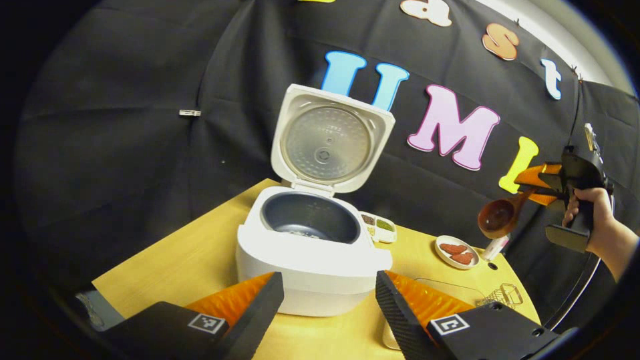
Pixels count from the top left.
Input: distance from camera to the brown wooden spoon seen at [498, 218]? Give it in meters. Use a full sentence.
Output: In camera coordinates, the brown wooden spoon seen at [498, 218] has a depth of 0.289 m.
Input: Tell me the distance between the camera and point [443, 69]. Give it in meters. Use a full sentence.
Output: Point [443, 69] is at a depth of 0.657 m.
Input: Where along the depth axis is point [281, 159], counting from the camera? Give it in meters. Use a full sentence.
Output: The depth of point [281, 159] is 0.479 m.
Input: In terms of depth, which comes first from the camera: point [205, 137] or the white rice cooker seen at [313, 253]? Use a full sentence.
Output: Of point [205, 137] and the white rice cooker seen at [313, 253], nearest the camera position is the white rice cooker seen at [313, 253].
